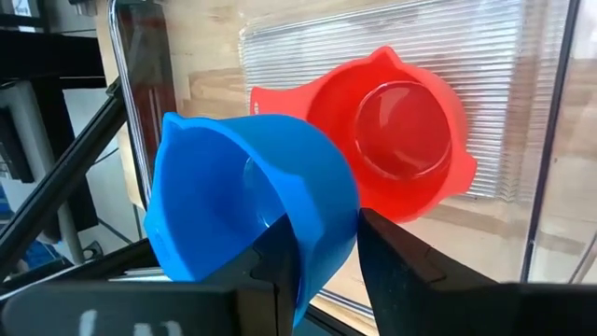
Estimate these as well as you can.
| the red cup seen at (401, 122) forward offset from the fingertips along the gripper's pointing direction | 9.8 cm |
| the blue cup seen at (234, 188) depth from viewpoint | 13.7 cm |
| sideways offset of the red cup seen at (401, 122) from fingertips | 5.4 cm to the right |
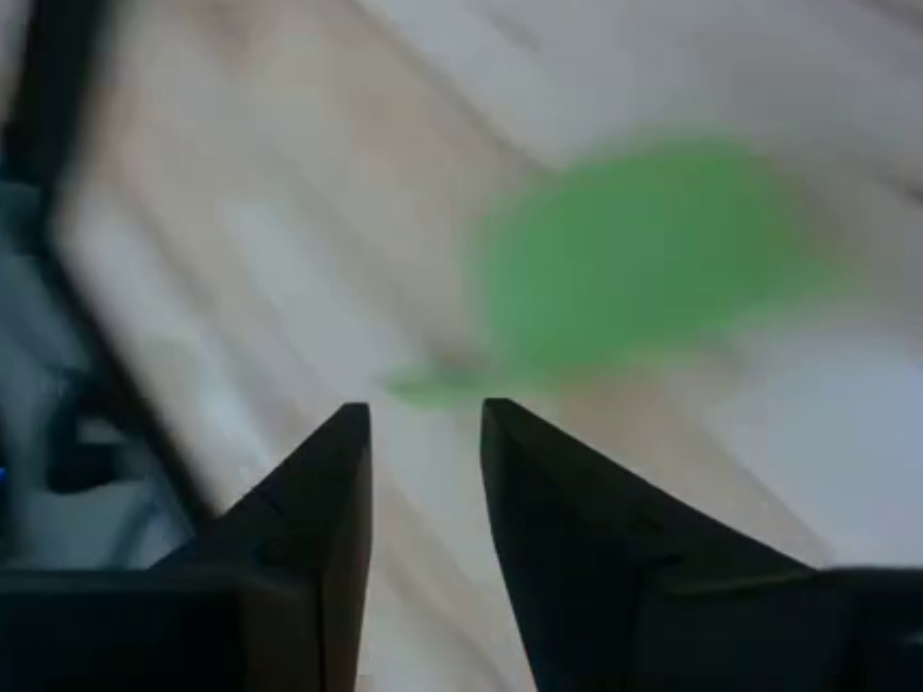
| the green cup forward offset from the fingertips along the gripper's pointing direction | 8.7 cm |
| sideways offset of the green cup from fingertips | 6.7 cm to the right |
